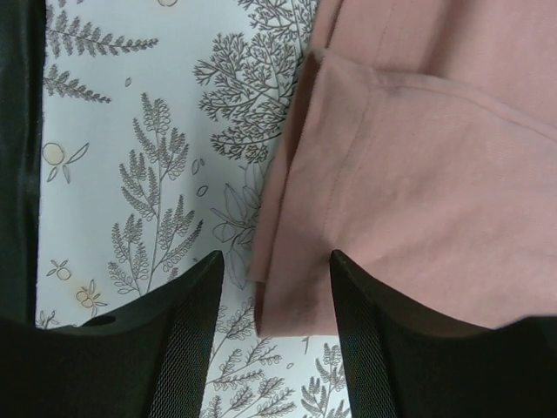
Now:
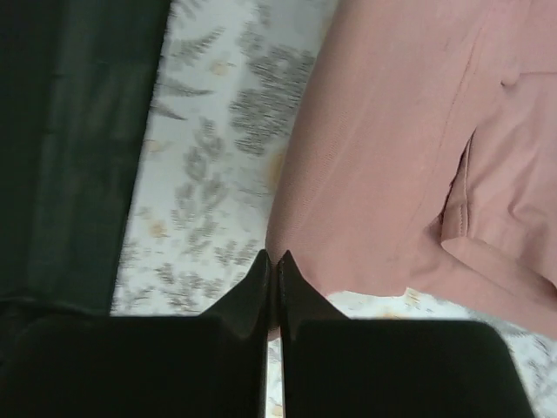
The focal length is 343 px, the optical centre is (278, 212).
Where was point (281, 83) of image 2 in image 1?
[293, 19]
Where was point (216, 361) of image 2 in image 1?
on the gripper
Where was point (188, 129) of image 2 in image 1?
[119, 119]
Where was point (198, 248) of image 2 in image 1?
hidden
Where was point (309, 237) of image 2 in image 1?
hidden
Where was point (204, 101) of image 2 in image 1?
[145, 62]
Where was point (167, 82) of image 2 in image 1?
[64, 25]
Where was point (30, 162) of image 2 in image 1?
out of view
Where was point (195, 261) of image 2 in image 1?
hidden
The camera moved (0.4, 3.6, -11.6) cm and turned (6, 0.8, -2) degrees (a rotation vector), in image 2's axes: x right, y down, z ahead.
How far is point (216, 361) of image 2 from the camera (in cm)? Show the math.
In image 1: it moves with the camera, so can't triangulate
Depth ~ 3.5 cm
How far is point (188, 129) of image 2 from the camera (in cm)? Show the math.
In image 1: (119, 119)
Lens distortion: small
With the camera's turn undone = (119, 119) rotated by (-6, -0.8, 2) degrees = (120, 151)
Disparity in x = 120 - 188 = -68 px
Pixels from centre = 120 - 278 = -158 px
Depth = (focal length * move right - pixels from centre * move ahead) / disparity = (343 * 0.4 - (-158) * (-11.6)) / (-68) = (137.2 - 1832.8) / (-68) = -1695.6 / (-68) = 24.9 cm
